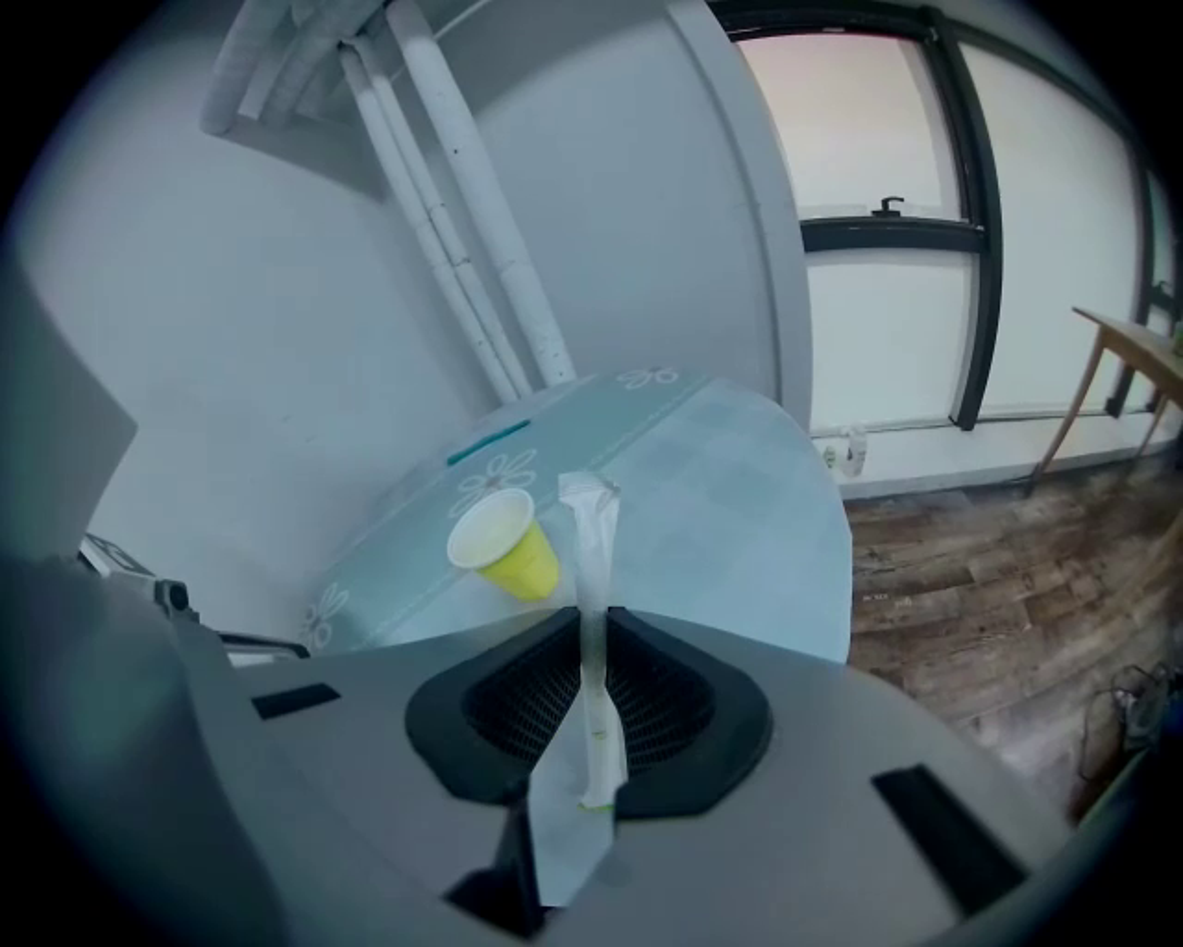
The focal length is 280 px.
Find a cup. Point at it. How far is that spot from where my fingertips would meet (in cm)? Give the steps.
Where the fingertips would meet: at (575, 605), depth ≈ 10.7 cm
Cup: at (527, 561), depth ≈ 19.3 cm
Forward = object depth − fingertip depth = 19.3 − 10.7 = 8.6 cm
Right of the fingertips ≈ -3.9 cm
Down from the fingertips ≈ 1.0 cm
Straight-line distance = √(forward² + right² + down²) = √(8.6² + (-3.9)² + 1.0²) = 9.5 cm
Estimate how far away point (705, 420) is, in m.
0.336
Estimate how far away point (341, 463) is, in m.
0.597
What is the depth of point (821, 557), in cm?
16.0
